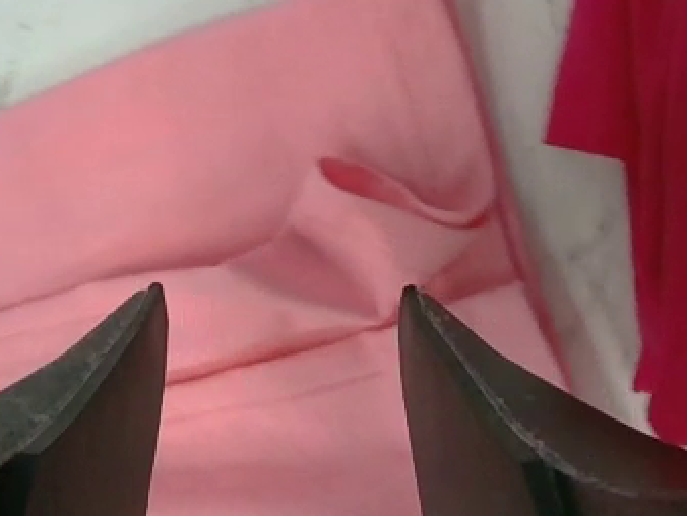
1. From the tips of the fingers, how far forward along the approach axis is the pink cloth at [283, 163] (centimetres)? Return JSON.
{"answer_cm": 8.3}
